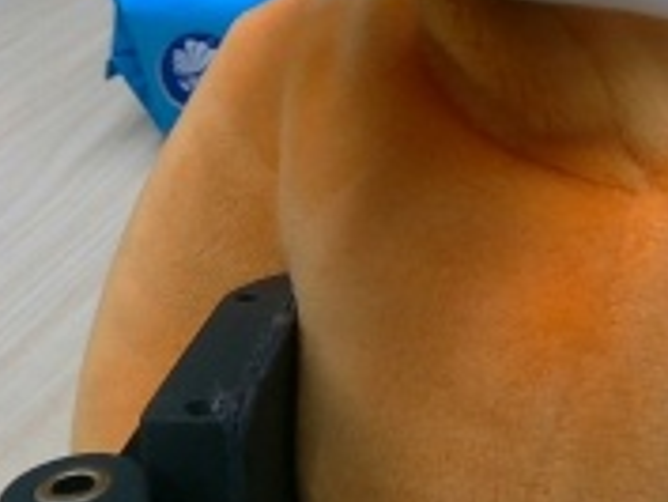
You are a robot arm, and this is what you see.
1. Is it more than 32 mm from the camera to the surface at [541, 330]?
yes
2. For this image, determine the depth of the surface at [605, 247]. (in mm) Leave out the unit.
78
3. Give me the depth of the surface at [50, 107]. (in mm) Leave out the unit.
395
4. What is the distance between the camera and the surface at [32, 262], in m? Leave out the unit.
0.301
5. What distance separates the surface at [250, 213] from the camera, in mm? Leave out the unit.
101
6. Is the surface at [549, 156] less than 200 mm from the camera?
yes
